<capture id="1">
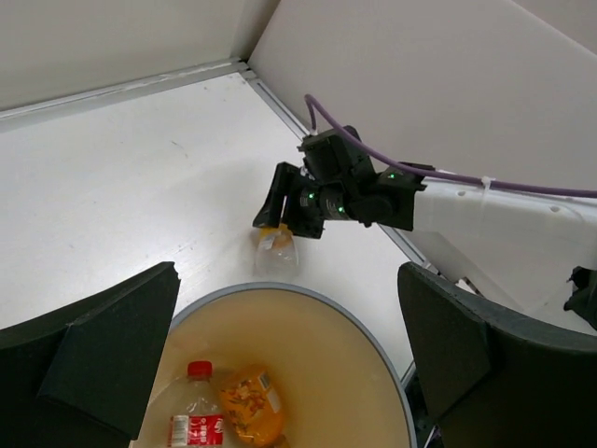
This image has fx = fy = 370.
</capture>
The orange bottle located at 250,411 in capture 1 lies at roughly 440 mm from the camera.
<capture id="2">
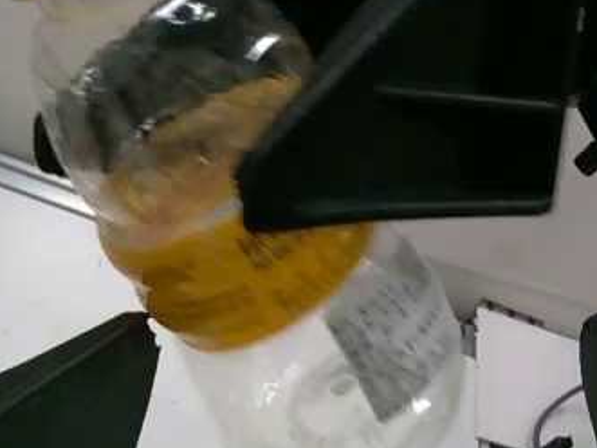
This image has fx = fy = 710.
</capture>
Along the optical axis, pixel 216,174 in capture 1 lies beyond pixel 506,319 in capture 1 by 580 mm.
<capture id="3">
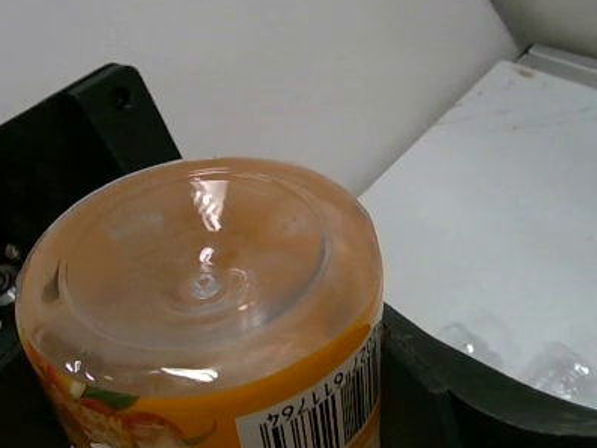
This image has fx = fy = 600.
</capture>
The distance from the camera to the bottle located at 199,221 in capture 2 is 120 mm.
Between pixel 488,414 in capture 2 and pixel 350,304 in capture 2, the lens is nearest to pixel 350,304 in capture 2.
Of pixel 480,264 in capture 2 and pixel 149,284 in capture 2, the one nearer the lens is pixel 149,284 in capture 2.
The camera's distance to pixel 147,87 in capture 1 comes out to 699 mm.
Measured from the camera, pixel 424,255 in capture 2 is 845 mm away.
